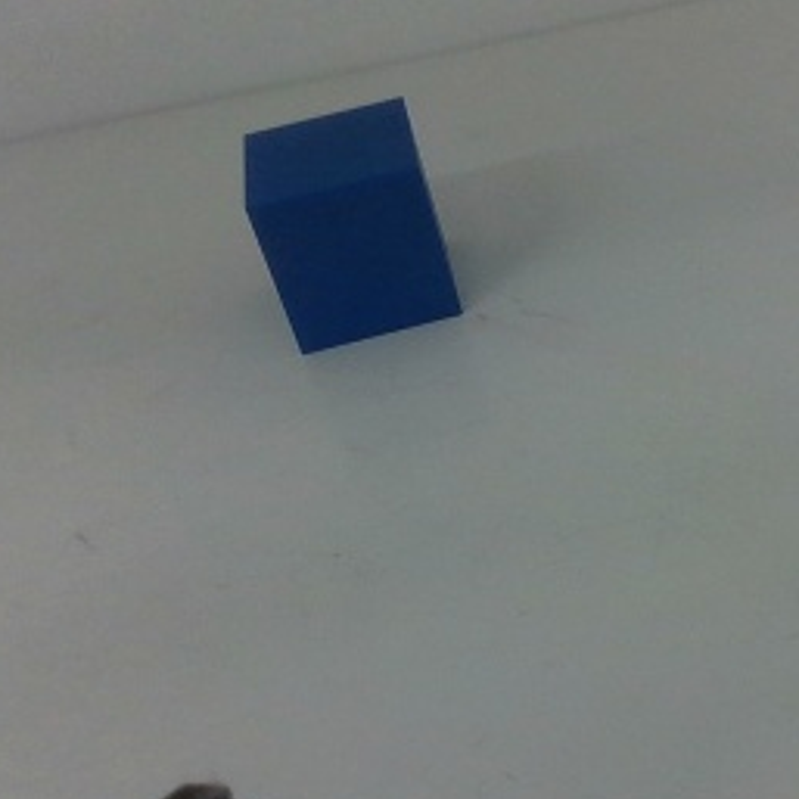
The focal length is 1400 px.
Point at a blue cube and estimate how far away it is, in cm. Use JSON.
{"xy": [352, 222], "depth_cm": 41.0}
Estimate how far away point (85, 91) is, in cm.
60.1
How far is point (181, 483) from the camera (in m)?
0.39
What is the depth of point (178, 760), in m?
0.31
